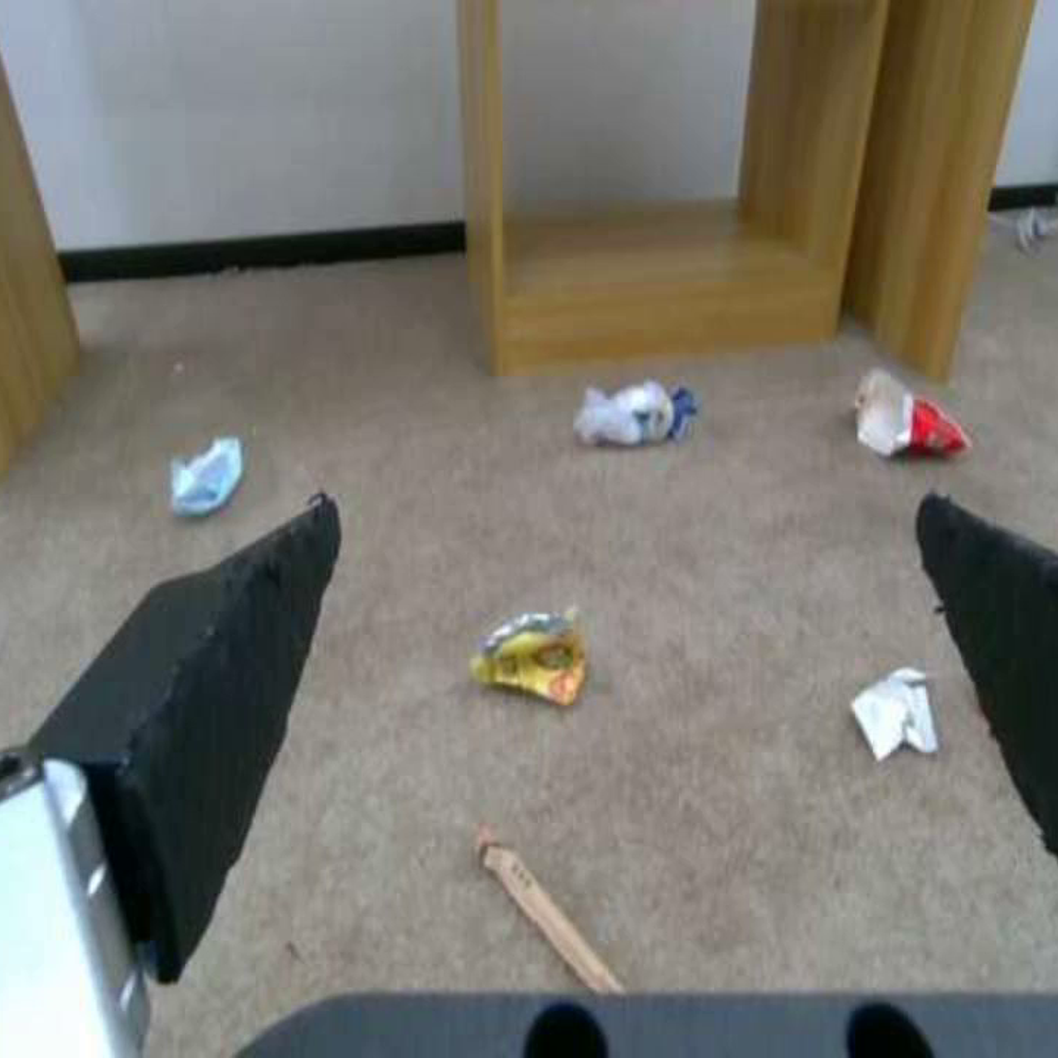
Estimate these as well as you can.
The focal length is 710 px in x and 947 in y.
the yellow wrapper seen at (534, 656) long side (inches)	4.1
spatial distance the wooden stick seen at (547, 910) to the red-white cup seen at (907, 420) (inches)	26.4
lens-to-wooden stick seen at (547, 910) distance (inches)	19.1
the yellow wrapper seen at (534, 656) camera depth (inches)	24.7
